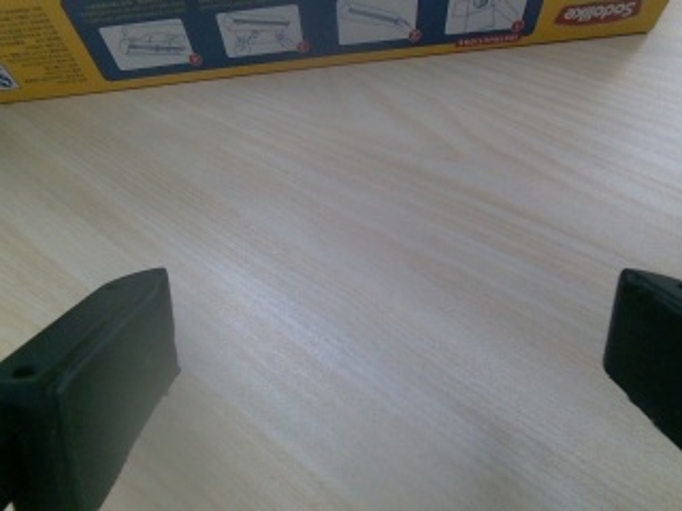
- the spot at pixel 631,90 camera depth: 21.0 centimeters
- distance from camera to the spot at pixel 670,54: 22.2 centimeters
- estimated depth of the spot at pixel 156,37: 21.0 centimeters
